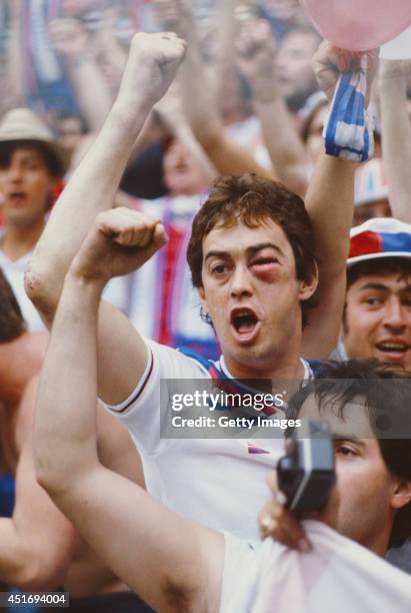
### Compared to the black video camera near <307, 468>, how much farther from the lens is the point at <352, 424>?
Around 37 cm

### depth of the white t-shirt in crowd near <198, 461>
Around 262 cm

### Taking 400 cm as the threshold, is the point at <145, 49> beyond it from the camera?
No

